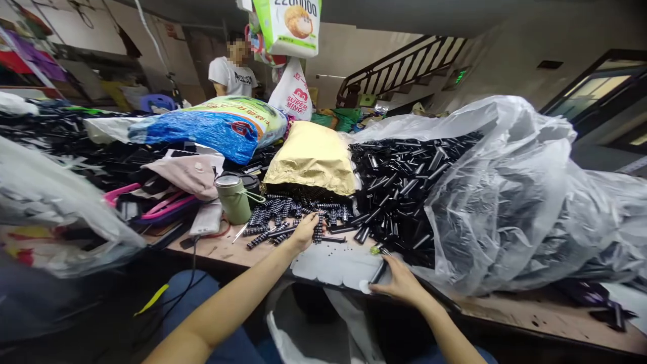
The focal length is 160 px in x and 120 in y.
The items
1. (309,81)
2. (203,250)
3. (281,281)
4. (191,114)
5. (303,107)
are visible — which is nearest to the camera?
(203,250)

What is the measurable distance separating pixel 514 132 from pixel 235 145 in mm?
915

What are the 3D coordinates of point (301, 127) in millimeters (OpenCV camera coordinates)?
(-106, -394, 891)

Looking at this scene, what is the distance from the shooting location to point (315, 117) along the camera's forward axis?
239.6 cm

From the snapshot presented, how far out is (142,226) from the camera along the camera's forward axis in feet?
1.588

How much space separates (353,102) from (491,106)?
2.983 meters

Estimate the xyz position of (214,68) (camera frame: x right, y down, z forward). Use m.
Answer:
(-0.844, -1.183, 1.264)

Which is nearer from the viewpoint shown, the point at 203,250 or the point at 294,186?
the point at 203,250

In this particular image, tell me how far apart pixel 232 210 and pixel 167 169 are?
219mm

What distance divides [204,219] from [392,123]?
109.2 cm

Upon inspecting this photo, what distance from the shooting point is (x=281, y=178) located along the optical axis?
0.578m

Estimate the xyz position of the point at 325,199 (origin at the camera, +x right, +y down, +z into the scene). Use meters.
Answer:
(0.021, 0.106, 0.640)

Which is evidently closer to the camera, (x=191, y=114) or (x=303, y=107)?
(x=191, y=114)

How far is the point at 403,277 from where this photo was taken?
370mm

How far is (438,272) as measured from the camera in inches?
13.99

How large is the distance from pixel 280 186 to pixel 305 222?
1.110ft

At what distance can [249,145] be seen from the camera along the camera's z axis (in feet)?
2.234

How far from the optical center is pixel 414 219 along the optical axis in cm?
51.5

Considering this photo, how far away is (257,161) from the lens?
76.1 centimetres

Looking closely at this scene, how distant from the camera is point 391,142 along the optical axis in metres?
0.762

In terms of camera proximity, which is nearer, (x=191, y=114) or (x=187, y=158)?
(x=187, y=158)

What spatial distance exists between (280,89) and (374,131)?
740 mm

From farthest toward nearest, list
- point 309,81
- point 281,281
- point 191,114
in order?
point 309,81, point 191,114, point 281,281
